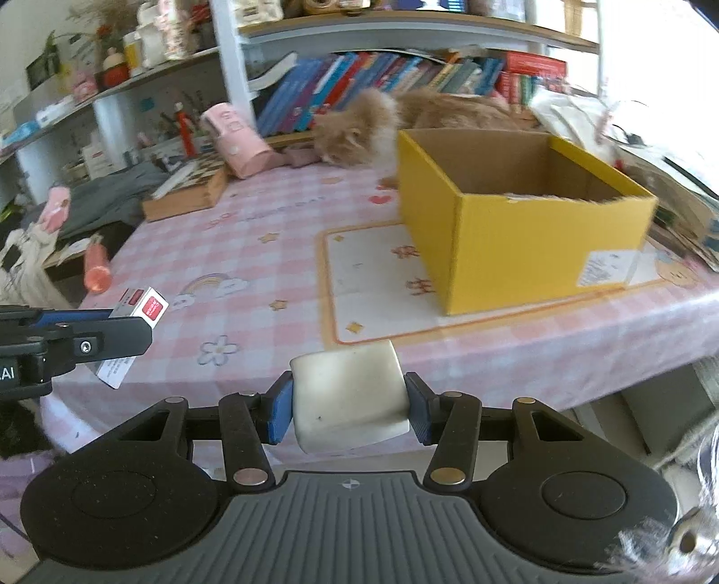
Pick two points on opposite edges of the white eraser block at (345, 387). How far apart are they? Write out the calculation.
Real size ≈ 4.0 cm
Endpoints: (337, 348), (358, 447)
Apparent size = √((358 - 337)² + (447 - 348)²) = 101 px
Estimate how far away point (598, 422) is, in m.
0.828
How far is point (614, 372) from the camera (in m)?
0.317
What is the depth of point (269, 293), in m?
0.343
